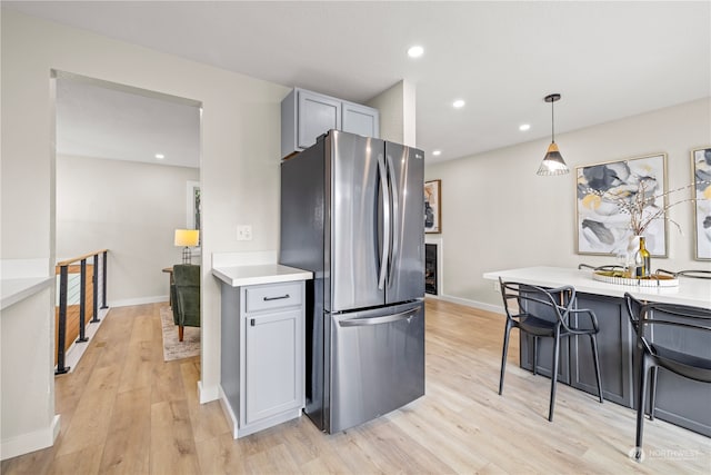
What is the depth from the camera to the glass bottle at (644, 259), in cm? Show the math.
Edges: (642, 236), (643, 277)
Real span across the view ~ 28.7 cm
Apparent span = sqrt((643 - 642)**2 + (277 - 236)**2) = 41 px
Focal length ~ 310 px
Distance = focal length * real span / apparent span = 310 * 28.7 / 41 = 217.0 cm
